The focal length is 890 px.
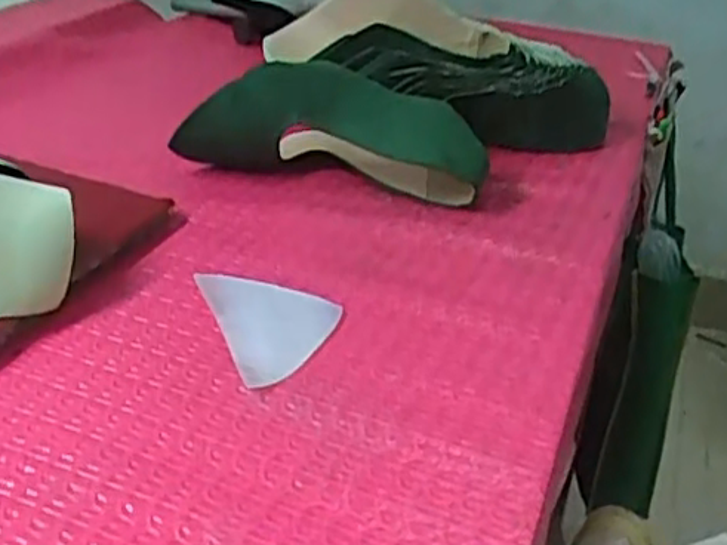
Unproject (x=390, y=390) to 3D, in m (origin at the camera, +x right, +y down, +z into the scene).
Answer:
(0.016, 0.070, 0.528)

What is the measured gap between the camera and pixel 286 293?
614mm

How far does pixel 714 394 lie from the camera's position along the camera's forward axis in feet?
5.78

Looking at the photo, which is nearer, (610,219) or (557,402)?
(557,402)

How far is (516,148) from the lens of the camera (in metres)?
0.82

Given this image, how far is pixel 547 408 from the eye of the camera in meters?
0.52

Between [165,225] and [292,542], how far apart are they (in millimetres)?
333

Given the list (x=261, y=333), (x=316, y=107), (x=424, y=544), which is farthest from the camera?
(x=316, y=107)

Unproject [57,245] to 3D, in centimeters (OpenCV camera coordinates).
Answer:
(-19.9, -1.8, 57.3)

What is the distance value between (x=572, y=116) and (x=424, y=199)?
0.662ft

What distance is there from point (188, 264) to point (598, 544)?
0.80m

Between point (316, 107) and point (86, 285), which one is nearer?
point (86, 285)

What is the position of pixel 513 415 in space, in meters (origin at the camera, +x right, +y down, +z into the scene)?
(0.086, 0.082, 0.514)

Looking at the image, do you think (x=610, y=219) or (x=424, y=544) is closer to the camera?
(x=424, y=544)

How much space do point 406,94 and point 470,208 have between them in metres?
0.12

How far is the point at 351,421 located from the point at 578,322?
181mm

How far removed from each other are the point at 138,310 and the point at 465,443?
0.24 meters

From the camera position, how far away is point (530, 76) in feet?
2.64

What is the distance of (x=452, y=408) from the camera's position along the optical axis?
1.698ft

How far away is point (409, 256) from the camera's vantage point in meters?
0.66

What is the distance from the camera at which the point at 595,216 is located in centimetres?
73.1

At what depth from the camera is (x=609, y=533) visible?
1.22m

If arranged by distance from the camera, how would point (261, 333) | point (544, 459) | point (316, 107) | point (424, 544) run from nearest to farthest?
point (424, 544)
point (544, 459)
point (261, 333)
point (316, 107)
